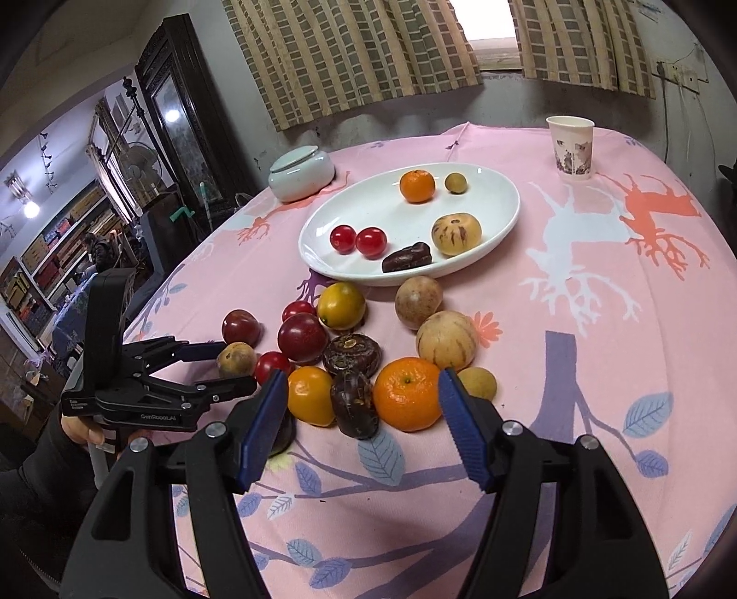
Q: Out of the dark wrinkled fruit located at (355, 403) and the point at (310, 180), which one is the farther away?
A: The point at (310, 180).
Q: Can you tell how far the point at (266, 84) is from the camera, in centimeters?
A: 94 cm.
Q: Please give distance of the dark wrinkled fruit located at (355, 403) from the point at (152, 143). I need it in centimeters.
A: 217 cm.
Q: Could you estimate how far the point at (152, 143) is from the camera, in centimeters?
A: 130 cm.
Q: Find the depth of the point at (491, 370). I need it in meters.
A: 0.17 m.
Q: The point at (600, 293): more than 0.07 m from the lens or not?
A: Yes.
